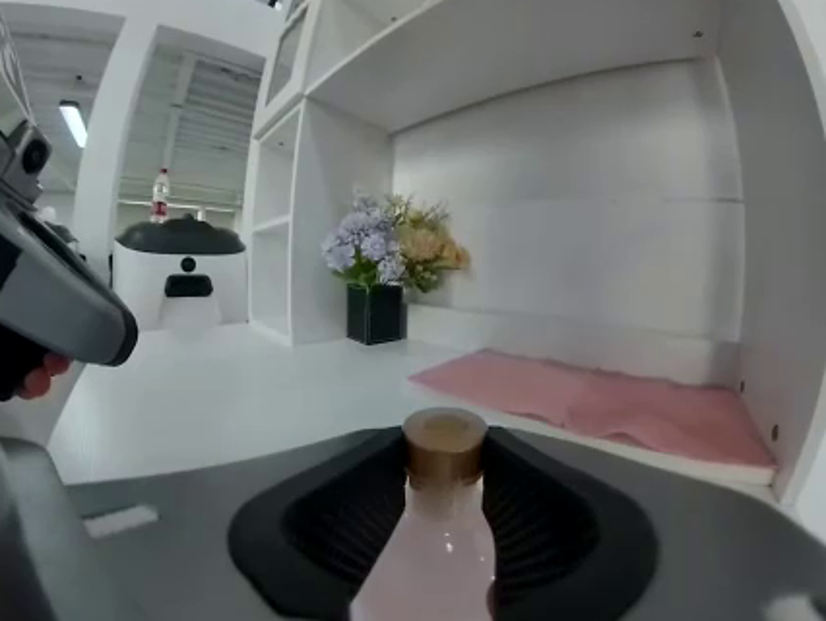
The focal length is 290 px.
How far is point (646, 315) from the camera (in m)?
0.372
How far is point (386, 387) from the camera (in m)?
0.356
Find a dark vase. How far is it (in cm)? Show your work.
Location: (373, 313)
Edges: (348, 315), (404, 315)
Span in the image = 404 − 348 = 56 px
True span ≈ 11.4 cm
Distance = focal length × true span ÷ span in the image = 290 × 11.4 ÷ 56 = 59.0 cm
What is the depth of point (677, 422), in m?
0.223
